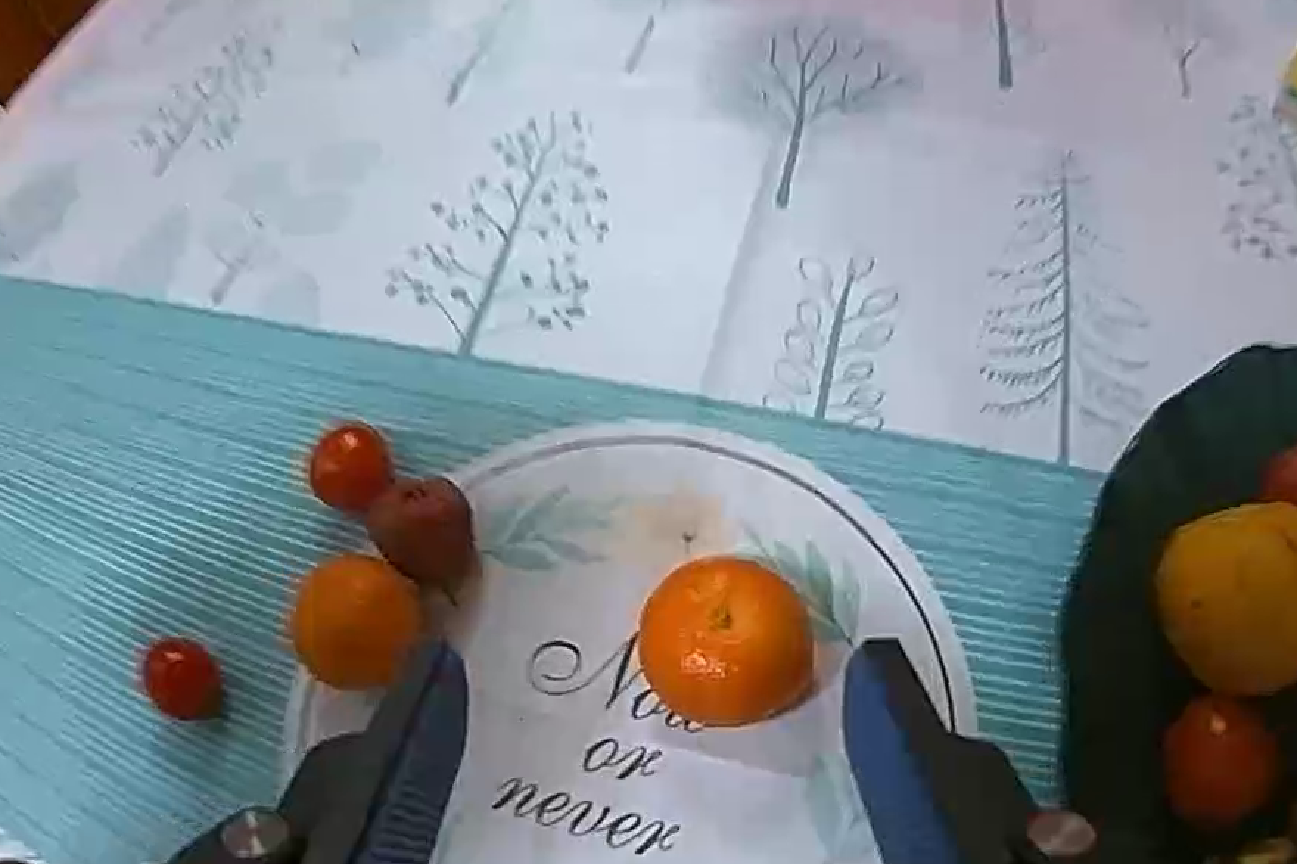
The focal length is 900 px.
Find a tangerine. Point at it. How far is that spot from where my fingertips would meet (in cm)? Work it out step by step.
Where the fingertips would meet: pixel (661, 671), depth ≈ 12.9 cm
Tangerine: pixel (727, 636), depth ≈ 21.6 cm
Ahead = object depth - fingertip depth = 21.6 - 12.9 = 8.7 cm
Right of the fingertips ≈ 1.7 cm
Down from the fingertips ≈ 1.6 cm
Distance = √(ahead² + right² + down²) = √(8.7² + 1.7² + 1.6²) = 9.0 cm
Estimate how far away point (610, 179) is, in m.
0.348
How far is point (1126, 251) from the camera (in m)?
0.298
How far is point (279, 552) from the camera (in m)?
0.283
